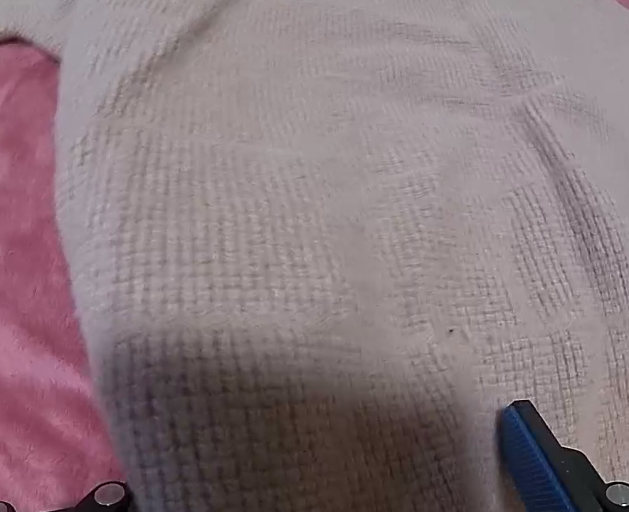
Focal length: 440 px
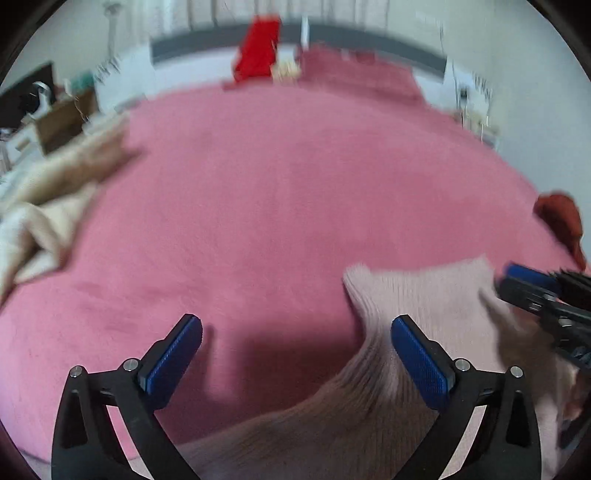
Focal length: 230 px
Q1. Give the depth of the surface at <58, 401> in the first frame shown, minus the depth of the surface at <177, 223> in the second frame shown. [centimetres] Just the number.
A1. -5.9

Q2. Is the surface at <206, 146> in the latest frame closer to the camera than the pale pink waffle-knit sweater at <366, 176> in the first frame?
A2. no

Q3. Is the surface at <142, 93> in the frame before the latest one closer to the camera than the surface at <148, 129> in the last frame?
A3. yes

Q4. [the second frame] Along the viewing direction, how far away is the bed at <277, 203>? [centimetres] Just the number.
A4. 17.1

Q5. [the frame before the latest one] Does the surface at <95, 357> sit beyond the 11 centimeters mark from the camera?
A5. no

